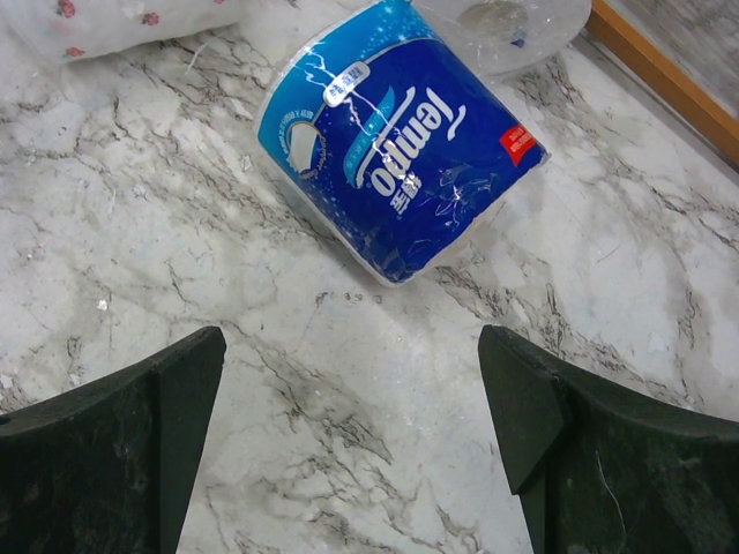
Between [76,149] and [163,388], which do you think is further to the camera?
[76,149]

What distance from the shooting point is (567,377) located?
3.77 inches

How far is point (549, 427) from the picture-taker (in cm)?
9.5

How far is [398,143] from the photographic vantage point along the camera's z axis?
0.652ft

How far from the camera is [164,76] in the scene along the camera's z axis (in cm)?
29.3

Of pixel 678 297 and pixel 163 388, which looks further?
pixel 678 297

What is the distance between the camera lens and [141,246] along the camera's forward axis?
279mm

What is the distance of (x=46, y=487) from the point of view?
0.066 m

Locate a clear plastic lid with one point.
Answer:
[497, 23]

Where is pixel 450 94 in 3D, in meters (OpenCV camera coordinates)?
(0.036, -0.083, 0.204)

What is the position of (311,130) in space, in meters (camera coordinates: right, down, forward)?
(-0.028, -0.067, 0.207)

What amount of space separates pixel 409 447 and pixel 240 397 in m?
0.108

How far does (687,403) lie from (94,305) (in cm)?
39.1

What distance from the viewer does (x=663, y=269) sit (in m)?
0.315

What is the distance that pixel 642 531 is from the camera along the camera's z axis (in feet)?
0.221

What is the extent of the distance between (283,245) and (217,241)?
41 millimetres

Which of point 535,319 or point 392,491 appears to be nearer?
point 392,491

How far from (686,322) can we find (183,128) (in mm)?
364
